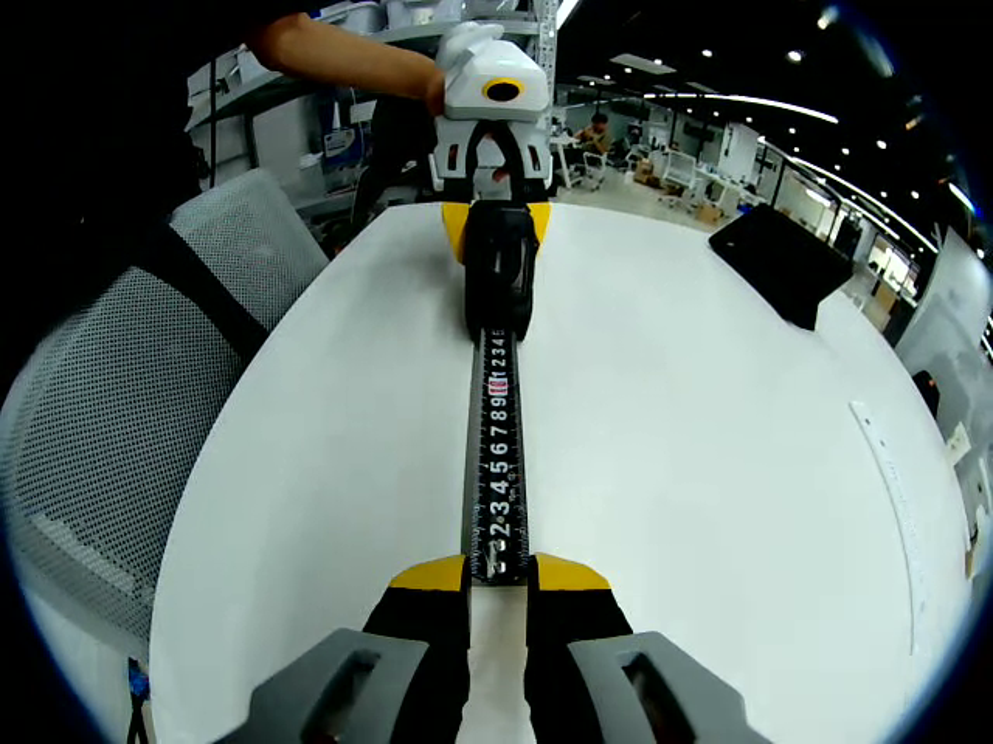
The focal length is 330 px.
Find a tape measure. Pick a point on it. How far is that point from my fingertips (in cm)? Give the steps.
Where the fingertips would meet: at (511, 543), depth ≈ 12.5 cm
Tape measure: at (494, 468), depth ≈ 14.6 cm
Forward = object depth − fingertip depth = 14.6 − 12.5 = 2.1 cm
Right of the fingertips ≈ -0.7 cm
Down from the fingertips ≈ -2.8 cm
Straight-line distance = √(forward² + right² + down²) = √(2.1² + (-0.7)² + (-2.8)²) = 3.6 cm
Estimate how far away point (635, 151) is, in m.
3.75
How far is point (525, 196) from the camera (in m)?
0.23
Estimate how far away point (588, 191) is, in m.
3.07
